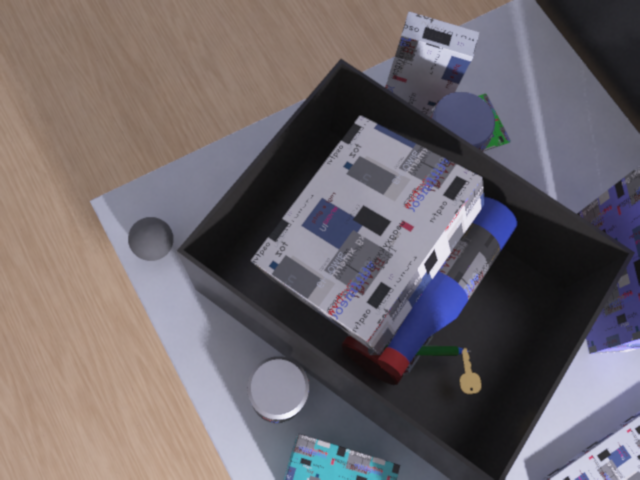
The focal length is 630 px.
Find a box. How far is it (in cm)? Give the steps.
Position in the image: (371, 231)
Opposite edges: (314, 308), (425, 149)
Span in pixels = sqrt((425 - 314)^2 + (308 - 149)^2) = 194 px
Physical span: about 20.8 cm
Distance from the camera = focal length * physical span / span in pixels = 630 * 20.8 / 194 = 67.5 cm
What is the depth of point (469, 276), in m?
0.699
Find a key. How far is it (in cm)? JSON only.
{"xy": [469, 377], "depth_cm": 75.2}
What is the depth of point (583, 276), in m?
0.796
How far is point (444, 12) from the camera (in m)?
2.051
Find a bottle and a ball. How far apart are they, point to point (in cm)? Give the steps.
Bottle: at (451, 284), depth: about 69.0 cm
Ball: at (150, 238), depth: about 78.2 cm
Gap in the image plane: about 35.7 cm
Depth gap = 78.2 - 69.0 = 9.2 cm
Total distance = sqrt(gap in the image plane^2 + depth gap^2) = sqrt(35.7^2 + 9.2^2) = 36.9 cm
